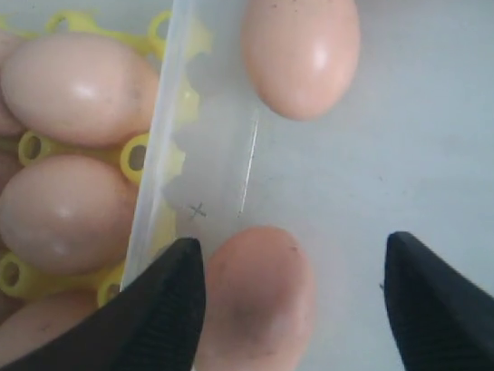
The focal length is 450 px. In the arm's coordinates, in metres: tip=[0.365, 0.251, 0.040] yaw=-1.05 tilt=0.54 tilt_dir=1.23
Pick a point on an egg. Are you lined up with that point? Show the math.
Egg: at (258, 297)
Where the gripper would land: (342, 236)
Gap right in the picture ≈ -0.016 m
Gap up in the picture ≈ -0.013 m
Picture right, in the arm's axes = (cos(yaw), sin(yaw)) = (cos(-1.05), sin(-1.05)) = (0.498, -0.867)
Picture up, in the arm's axes = (-sin(yaw), cos(yaw)) = (0.867, 0.498)
Move = gap right × picture right + gap up × picture up = -0.016 × (0.498, -0.867) + (-0.013) × (0.867, 0.498) = (-0.019, 0.007) m
New position = tip + move = (0.365, 0.251) + (-0.019, 0.007) = (0.346, 0.258) m
Length of the move = √((-0.019)² + 0.007²) = 0.02025 m
Lined up (within 0.02 m)? 0.02025 ≥ 0.02, so no
